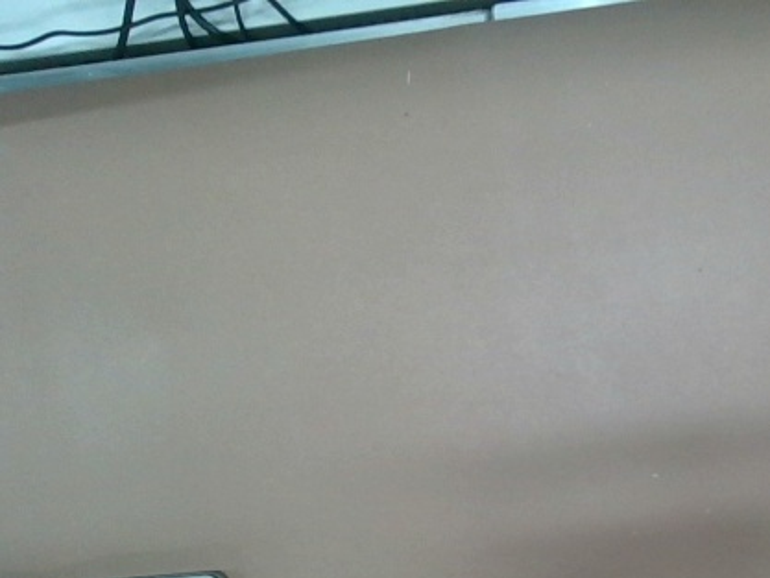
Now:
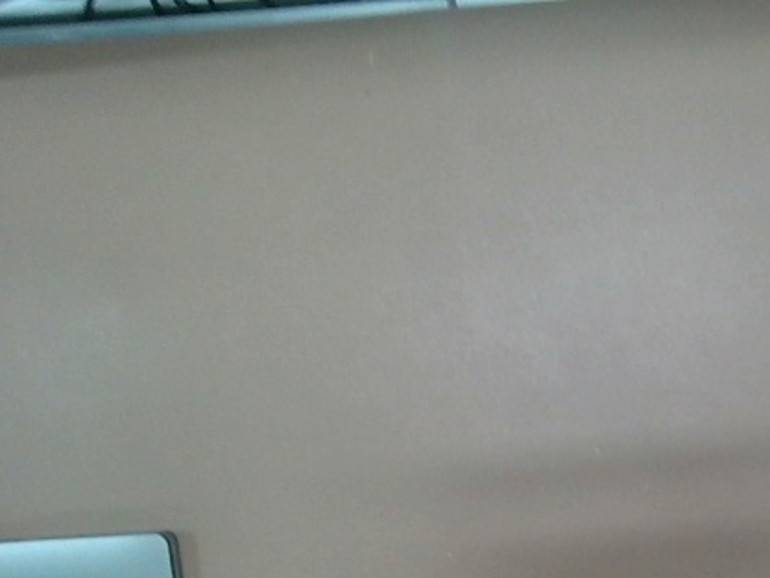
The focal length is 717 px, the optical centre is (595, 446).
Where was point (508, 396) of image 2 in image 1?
[561, 421]
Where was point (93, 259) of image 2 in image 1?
[134, 297]
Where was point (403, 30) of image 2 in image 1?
[440, 47]
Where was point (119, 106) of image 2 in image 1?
[155, 140]
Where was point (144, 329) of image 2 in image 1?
[188, 366]
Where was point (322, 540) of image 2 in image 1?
[374, 575]
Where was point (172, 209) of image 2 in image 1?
[211, 243]
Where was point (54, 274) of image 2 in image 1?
[96, 313]
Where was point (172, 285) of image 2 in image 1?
[214, 320]
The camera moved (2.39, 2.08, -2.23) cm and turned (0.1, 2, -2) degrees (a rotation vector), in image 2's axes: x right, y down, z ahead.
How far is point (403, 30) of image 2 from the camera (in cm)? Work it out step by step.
Match in image 1: (440, 47)
Lens distortion: small
Without the rotation = (440, 47) rotated by (-0.1, -2, 2) degrees = (428, 40)
Disparity in x = 428 − 403 = 25 px
Pixels from centre = 428 − 595 = -167 px
Depth = (focal length × move right − pixels from centre × move ahead) / disparity = (717 × 2.39 − (-167) × (-2.23)) / 25 = (1713.63 − 372.41) / 25 = 1341.22 / 25 = 53.6 cm
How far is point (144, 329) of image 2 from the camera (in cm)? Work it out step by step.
Match in image 1: (188, 366)
Lens distortion: small
Without the rotation = (188, 366) rotated by (-0.1, -2, 2) degrees = (157, 351)
Disparity in y = 351 − 329 = 22 px
Pixels from centre = 351 − 446 = -95 px
Depth = (focal length × move down − pixels from centre × move ahead) / disparity = (717 × 2.08 − (-95) × (-2.23)) / 22 = (1491.36 − 211.85) / 22 = 1279.51 / 22 = 58.2 cm
